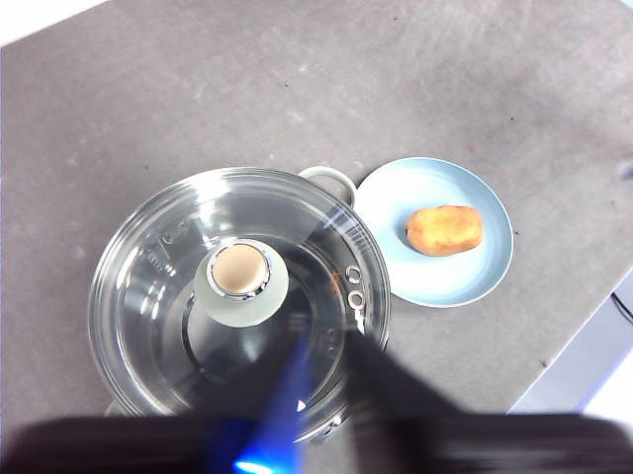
range to the spot at pixel column 213, row 138:
23.6 inches
distance from camera to the spot at pixel column 334, row 23:
28.1 inches
estimated depth of the spot at pixel column 131, row 115:
23.7 inches
camera depth of the spot at pixel column 543, row 153:
25.3 inches
depth reading for the spot at pixel column 280, row 56:
26.5 inches
the spot at pixel column 162, row 116 z-depth:
23.9 inches
